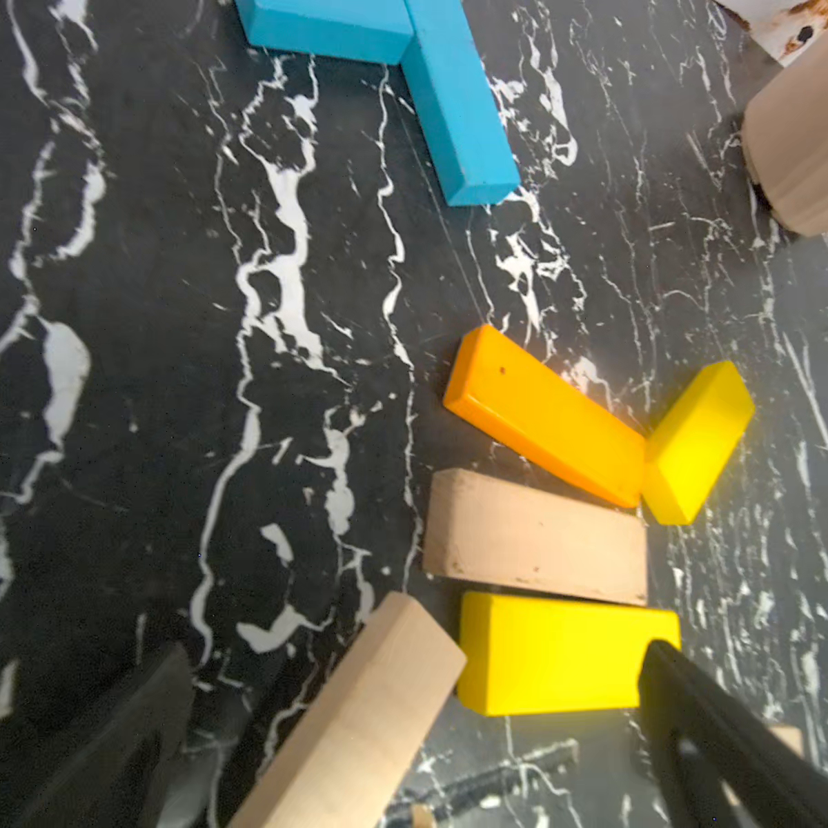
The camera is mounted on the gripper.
Operator: What distance lies between the long teal block @ (x=441, y=61) and the tips of the gripper?
Robot: 7.2 inches
